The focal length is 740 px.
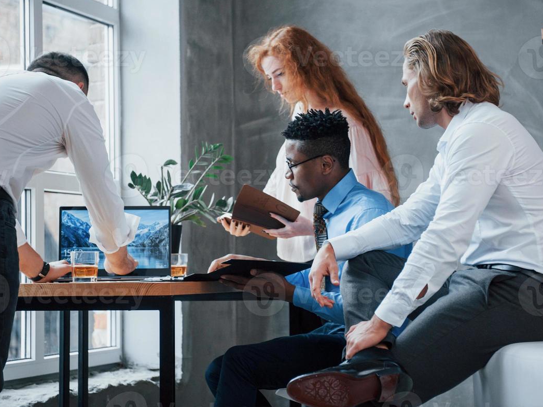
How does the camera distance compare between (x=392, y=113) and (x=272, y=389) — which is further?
(x=392, y=113)

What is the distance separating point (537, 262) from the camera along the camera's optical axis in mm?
1612

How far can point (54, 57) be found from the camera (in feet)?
6.85

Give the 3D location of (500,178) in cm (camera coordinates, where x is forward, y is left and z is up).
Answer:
(164, -52, 6)

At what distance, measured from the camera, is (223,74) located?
3907 millimetres

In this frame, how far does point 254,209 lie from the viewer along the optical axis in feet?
7.00

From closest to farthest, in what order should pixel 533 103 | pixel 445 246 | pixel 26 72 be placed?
1. pixel 445 246
2. pixel 26 72
3. pixel 533 103

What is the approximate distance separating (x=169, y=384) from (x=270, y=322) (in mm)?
2076

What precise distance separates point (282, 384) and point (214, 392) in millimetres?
217

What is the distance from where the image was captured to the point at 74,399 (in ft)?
10.0

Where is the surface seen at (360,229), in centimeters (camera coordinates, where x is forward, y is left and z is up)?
(182, -22, -7)

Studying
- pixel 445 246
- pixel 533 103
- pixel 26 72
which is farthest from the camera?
pixel 533 103

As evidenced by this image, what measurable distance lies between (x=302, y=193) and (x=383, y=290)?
0.50 m

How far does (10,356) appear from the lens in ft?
9.77

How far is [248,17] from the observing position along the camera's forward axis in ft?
13.2

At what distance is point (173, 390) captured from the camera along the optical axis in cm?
180

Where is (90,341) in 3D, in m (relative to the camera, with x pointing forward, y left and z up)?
(3.40, 0.82, -0.63)

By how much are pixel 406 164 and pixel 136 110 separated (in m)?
1.36

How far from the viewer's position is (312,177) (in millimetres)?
2092

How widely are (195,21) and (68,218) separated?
157cm

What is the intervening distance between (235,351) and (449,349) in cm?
62

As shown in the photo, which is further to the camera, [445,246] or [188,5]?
[188,5]

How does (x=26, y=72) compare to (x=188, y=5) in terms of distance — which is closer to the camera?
(x=26, y=72)
